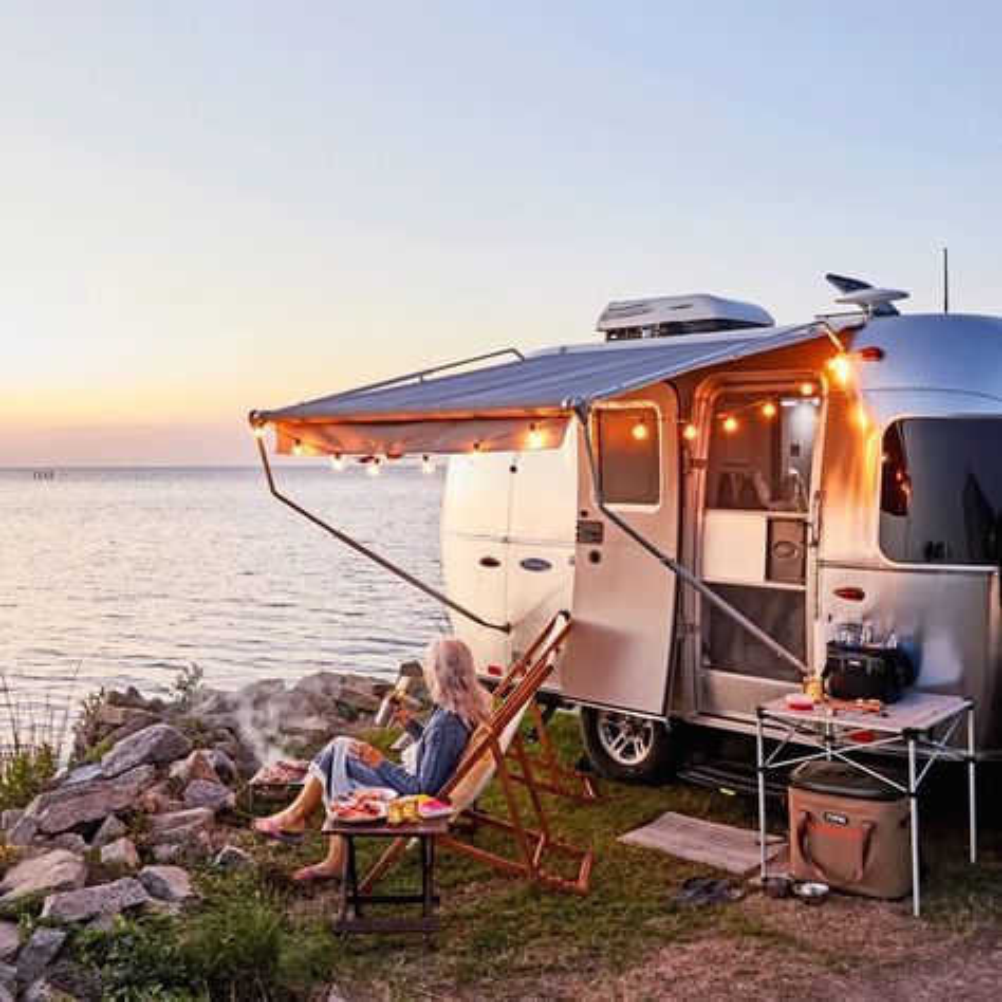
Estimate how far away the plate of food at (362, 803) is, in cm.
615.6
